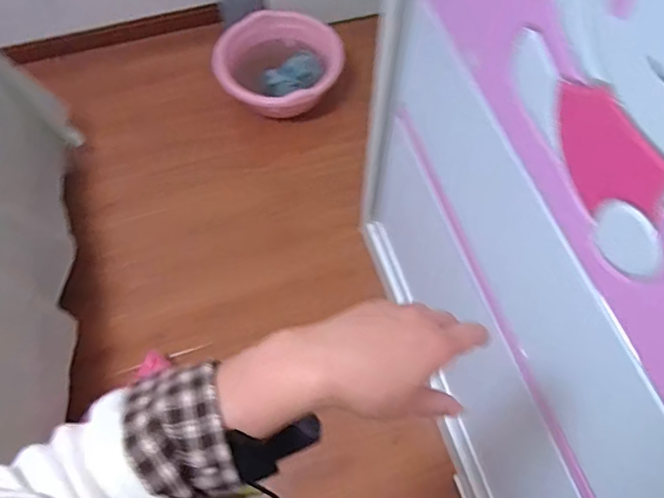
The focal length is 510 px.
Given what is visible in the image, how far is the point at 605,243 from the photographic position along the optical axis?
0.499 m

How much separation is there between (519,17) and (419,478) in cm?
111.6

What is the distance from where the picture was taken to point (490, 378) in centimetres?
108.4

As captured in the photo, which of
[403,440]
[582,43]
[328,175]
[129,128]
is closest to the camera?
[582,43]

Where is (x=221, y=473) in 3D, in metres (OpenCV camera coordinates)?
(-0.061, 0.124, 0.280)

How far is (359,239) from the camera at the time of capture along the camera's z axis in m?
1.612

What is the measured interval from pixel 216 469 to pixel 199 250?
55.03 inches

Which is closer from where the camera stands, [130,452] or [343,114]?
[130,452]

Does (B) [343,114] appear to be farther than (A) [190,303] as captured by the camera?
Yes

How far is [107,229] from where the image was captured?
1600 millimetres

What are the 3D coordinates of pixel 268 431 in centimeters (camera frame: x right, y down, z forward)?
(-3.5, 10.2, 28.3)

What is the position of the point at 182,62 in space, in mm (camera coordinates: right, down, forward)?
(-611, -763, 2065)

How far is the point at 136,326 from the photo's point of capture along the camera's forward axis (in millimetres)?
1525

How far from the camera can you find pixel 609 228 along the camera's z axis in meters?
0.489

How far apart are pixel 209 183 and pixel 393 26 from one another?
1031 mm

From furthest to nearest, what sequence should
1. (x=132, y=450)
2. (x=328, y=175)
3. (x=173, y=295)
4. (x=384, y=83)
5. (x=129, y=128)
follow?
(x=129, y=128) > (x=328, y=175) > (x=173, y=295) > (x=384, y=83) > (x=132, y=450)

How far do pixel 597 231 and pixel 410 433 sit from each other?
3.085ft

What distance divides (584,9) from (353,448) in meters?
1.120

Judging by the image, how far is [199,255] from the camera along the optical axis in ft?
5.315

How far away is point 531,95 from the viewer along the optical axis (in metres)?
0.564

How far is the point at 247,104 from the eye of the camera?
71.06 inches

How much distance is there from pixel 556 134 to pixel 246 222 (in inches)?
49.23

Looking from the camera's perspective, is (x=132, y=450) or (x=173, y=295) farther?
(x=173, y=295)
